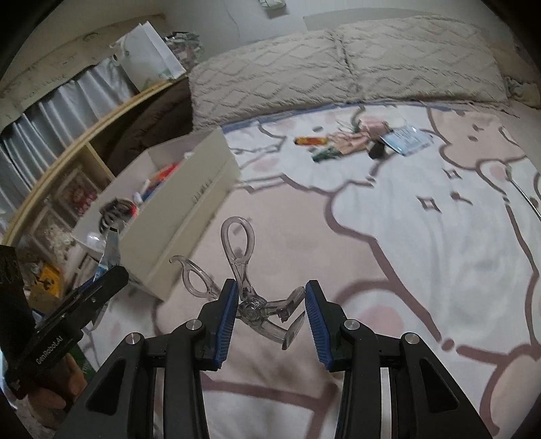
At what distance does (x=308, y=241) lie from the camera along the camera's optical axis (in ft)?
0.81

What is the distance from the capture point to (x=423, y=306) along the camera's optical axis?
0.15 metres

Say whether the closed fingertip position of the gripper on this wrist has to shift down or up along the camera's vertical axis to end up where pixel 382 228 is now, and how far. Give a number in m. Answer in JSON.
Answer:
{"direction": "up", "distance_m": 0.042}

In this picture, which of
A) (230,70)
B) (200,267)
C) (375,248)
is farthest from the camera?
(230,70)

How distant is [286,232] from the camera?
271mm

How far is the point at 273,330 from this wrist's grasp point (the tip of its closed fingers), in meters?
0.03

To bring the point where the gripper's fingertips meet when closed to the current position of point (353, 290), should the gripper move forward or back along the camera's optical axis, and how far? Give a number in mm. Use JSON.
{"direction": "forward", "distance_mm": 57}

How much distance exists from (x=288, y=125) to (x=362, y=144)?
0.744 feet

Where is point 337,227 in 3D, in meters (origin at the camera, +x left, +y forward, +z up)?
(-0.078, 0.244, 0.006)

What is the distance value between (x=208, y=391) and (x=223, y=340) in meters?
0.15

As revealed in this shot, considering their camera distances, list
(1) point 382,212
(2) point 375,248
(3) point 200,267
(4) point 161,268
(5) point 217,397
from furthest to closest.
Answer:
(3) point 200,267, (4) point 161,268, (1) point 382,212, (2) point 375,248, (5) point 217,397

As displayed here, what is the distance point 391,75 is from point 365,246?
0.66m

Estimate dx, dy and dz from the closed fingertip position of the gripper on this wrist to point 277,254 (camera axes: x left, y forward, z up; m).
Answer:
(-0.005, 0.123, 0.010)

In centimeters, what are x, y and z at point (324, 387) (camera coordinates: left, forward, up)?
(-4.3, 13.3, -12.8)

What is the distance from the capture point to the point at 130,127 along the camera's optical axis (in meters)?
0.59

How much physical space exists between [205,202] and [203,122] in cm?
59.4

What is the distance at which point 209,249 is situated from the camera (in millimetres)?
308

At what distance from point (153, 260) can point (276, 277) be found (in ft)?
0.55

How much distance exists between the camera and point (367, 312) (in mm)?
166

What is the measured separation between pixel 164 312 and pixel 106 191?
33.5 cm

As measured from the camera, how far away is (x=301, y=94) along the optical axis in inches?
23.13

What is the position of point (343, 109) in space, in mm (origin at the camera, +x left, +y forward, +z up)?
(-168, 414, 294)

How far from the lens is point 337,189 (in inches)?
11.34

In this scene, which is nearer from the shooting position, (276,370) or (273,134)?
(276,370)

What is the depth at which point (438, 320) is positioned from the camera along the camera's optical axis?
131 mm

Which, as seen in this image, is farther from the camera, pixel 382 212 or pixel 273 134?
pixel 273 134

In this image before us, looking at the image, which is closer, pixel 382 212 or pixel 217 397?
pixel 217 397
